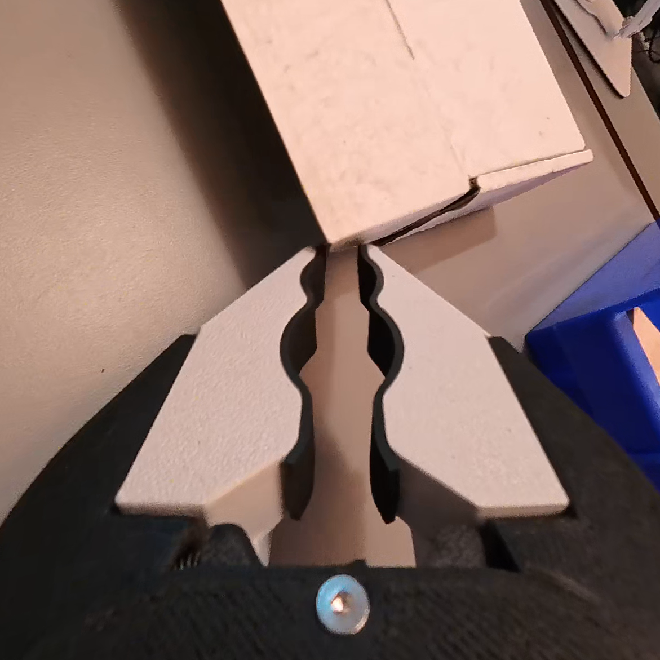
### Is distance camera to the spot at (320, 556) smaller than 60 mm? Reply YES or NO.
NO.

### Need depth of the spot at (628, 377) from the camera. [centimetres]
18.2 cm.

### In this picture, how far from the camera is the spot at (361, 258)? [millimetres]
122 mm.

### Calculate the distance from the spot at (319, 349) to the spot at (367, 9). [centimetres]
11.0 cm.

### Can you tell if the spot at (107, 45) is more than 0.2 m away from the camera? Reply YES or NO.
NO.

